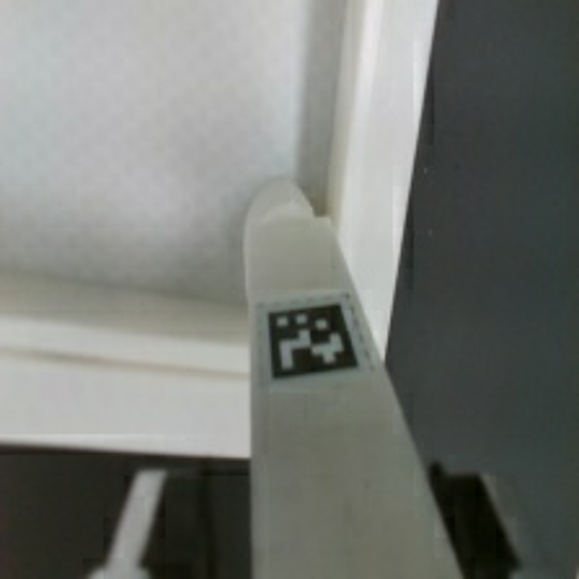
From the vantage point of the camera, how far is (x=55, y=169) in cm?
16.4

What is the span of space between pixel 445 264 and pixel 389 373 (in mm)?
41

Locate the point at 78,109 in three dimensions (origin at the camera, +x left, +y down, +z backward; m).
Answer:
(0.084, -0.039, -0.161)

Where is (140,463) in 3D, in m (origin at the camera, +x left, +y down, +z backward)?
(0.072, 0.047, -0.192)

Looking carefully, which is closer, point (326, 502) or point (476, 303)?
point (326, 502)

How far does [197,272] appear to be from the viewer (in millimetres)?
180

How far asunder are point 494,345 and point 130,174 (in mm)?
184

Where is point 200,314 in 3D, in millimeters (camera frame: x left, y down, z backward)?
(40, 7, -174)

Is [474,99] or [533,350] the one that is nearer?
[474,99]

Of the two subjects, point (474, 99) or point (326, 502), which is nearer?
point (326, 502)

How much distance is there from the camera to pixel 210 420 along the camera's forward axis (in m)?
0.166

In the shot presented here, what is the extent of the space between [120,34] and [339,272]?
0.339ft

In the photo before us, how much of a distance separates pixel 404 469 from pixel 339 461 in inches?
0.44

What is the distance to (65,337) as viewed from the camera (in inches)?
5.96

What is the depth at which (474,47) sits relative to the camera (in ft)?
0.596

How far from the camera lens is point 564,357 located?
0.224 meters

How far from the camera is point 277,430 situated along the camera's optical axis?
0.247ft

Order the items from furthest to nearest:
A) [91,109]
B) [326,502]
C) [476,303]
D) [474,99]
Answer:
[476,303] → [474,99] → [91,109] → [326,502]

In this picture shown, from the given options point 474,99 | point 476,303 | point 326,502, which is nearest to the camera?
point 326,502

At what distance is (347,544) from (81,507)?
17.8 centimetres

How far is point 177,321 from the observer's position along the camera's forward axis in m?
0.167

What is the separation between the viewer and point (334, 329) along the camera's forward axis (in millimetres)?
100

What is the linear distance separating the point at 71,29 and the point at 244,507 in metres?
0.144
